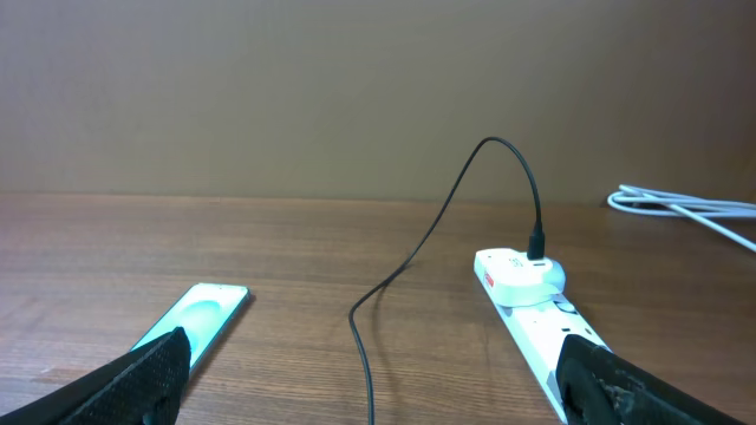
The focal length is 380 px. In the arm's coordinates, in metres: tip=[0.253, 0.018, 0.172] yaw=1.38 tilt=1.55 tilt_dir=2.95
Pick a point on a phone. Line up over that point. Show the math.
Phone: at (206, 308)
Going straight down, the gripper lands: below the image
Offset right in the image ≈ -0.173 m
Offset up in the image ≈ 0.233 m
Image right, in the arm's axes = (cos(yaw), sin(yaw)) = (cos(1.38), sin(1.38)) = (0.190, 0.982)
Image up, in the arm's axes = (-sin(yaw), cos(yaw)) = (-0.982, 0.190)
Move = offset right * image right + offset up * image up = -0.173 * (0.190, 0.982) + 0.233 * (-0.982, 0.190) = (-0.262, -0.126) m
New position = tip + move = (0.253, 0.018) + (-0.262, -0.126) = (-0.009, -0.108) m
Length of the move = sqrt((-0.262)^2 + (-0.126)^2) = 0.291 m
Lined up before moving (within 0.02 m)? 0.291 >= 0.02, so no
